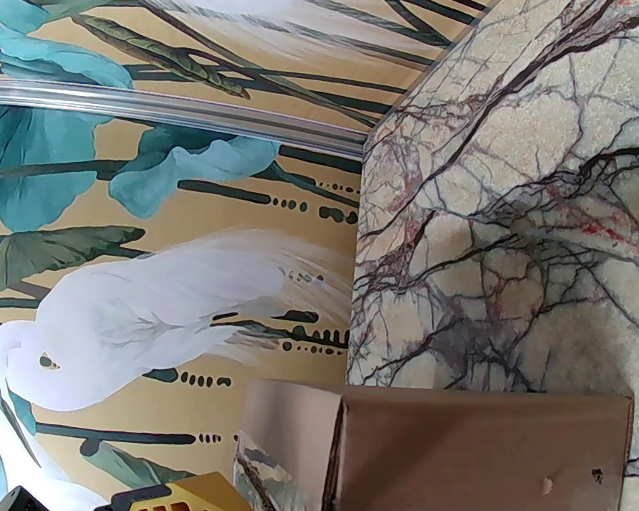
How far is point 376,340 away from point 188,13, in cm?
~44.9 cm

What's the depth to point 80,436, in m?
~0.603 m

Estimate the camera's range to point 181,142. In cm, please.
~72.4 cm

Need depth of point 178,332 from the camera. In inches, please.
~26.5 in

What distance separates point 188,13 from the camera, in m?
~0.499 m

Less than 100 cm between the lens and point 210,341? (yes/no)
yes

